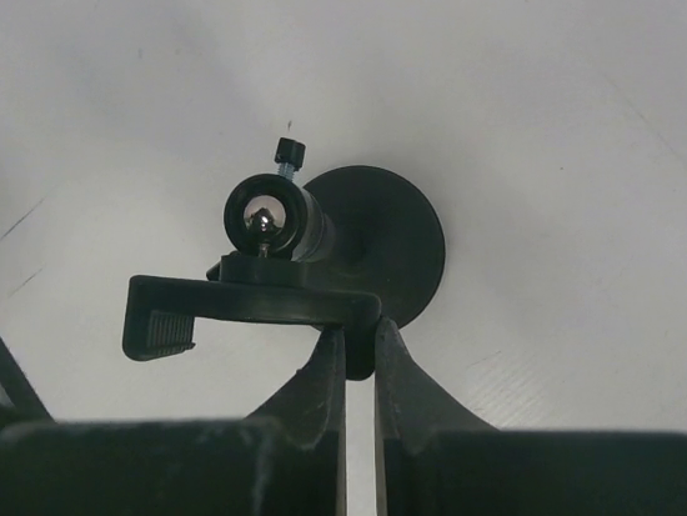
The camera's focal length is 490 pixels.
> is pixel x=63, y=347 more distant from the lens than pixel x=652, y=99
True or false?
True
> Does pixel x=247, y=143 sit beyond the 800 mm mark from the camera? True or false?
False
> Estimate the depth separation of pixel x=274, y=248 relative to pixel x=312, y=425. Give it in mm. No need to be exact. Tell me briefly.
About 81 mm.
> Tell me how far into the scene pixel x=190, y=229 sits, measured from the camera. Give it in mm. No need to be exact. Tell me briefly.
Roughly 350 mm.
